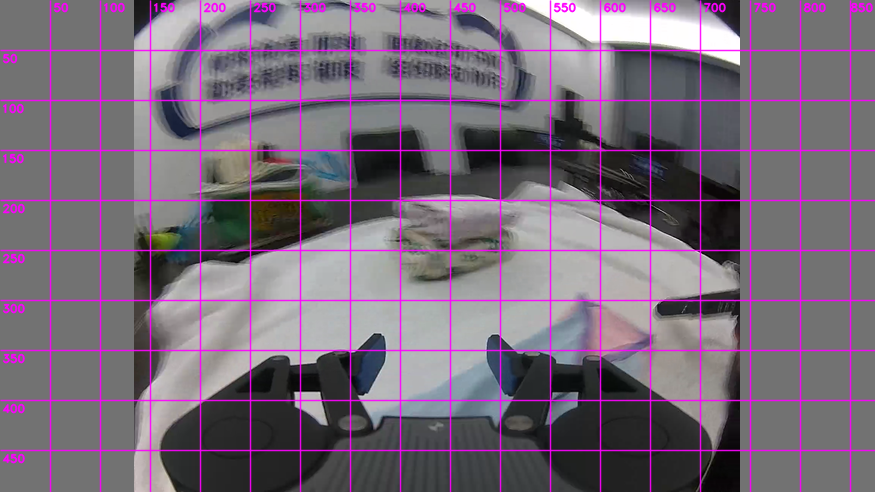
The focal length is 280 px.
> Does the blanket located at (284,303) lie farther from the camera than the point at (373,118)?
no
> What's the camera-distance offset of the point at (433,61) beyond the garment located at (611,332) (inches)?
74.3 in
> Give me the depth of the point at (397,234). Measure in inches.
17.7 in
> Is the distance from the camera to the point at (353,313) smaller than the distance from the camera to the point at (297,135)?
yes
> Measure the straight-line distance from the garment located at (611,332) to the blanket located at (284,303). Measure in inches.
17.6 in
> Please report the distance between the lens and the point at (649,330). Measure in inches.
12.3 in
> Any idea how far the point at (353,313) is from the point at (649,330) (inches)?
16.2 in
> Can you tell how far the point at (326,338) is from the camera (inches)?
12.1 in
